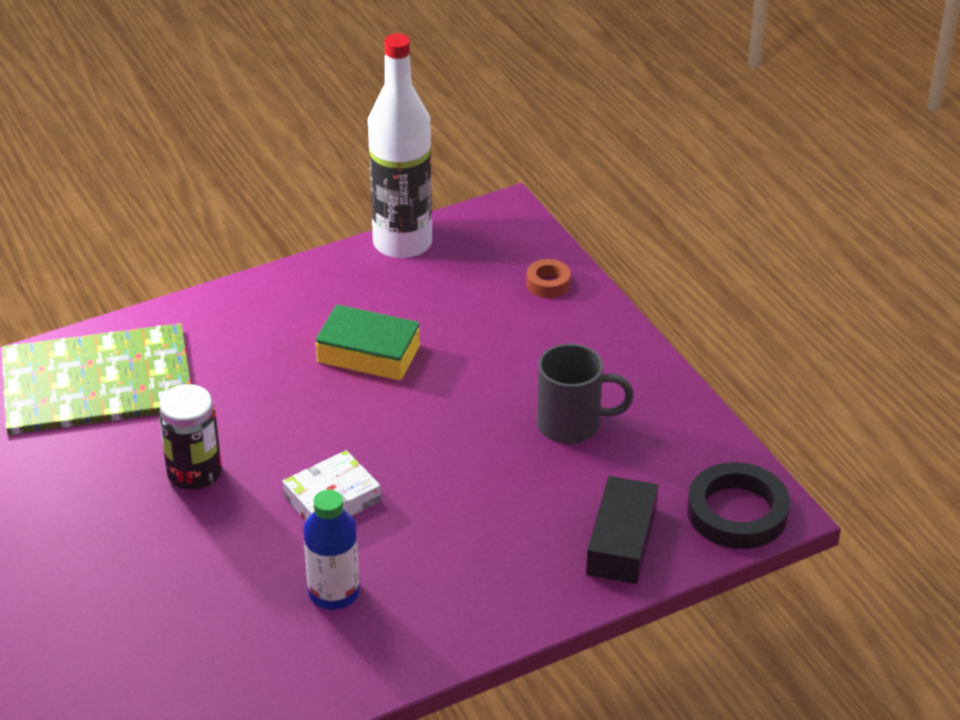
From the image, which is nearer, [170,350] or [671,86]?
[170,350]

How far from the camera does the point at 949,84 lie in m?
4.127

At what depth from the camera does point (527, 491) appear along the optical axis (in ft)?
7.426

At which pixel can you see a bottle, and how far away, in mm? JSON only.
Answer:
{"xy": [400, 160], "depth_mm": 2480}

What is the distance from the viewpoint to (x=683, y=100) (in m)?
4.080

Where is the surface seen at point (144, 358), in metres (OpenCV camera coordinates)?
(-0.402, -0.002, 2.415)

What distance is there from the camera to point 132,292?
3.614 meters

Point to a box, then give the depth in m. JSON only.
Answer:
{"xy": [333, 477], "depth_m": 2.242}

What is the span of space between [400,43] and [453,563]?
641 millimetres

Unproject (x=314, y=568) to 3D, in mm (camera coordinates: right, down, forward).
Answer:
(-172, 216, 2095)

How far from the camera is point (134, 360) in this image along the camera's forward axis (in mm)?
2412

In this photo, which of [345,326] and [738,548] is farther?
[345,326]

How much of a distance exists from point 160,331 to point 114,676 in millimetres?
531

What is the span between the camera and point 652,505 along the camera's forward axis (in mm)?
2192

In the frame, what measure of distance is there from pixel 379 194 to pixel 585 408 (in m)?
0.430

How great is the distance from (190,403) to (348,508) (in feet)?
0.682

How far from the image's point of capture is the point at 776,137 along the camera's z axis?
398.3cm

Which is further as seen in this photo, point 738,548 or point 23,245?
point 23,245

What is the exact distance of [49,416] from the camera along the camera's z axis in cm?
233.8
